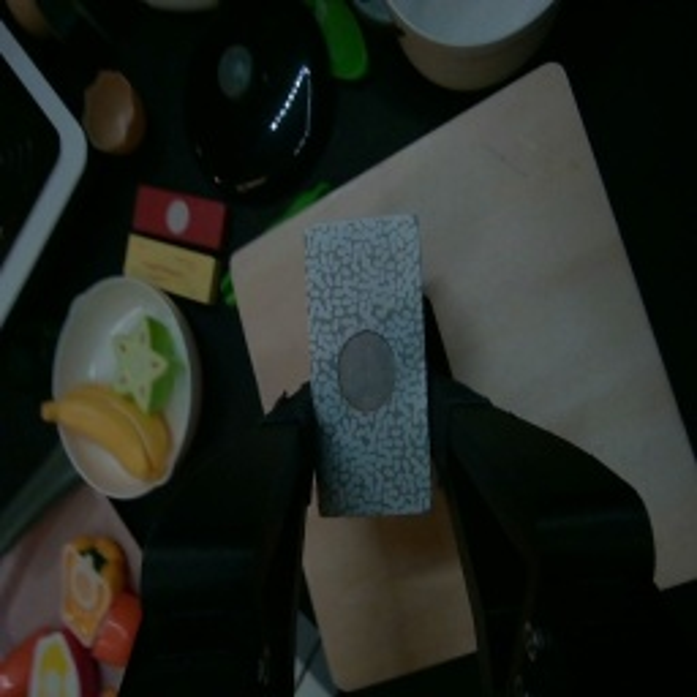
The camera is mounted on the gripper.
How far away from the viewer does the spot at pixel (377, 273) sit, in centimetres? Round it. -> 11 centimetres
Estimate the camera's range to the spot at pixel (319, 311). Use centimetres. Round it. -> 11 centimetres
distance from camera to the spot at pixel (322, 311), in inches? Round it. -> 5 inches
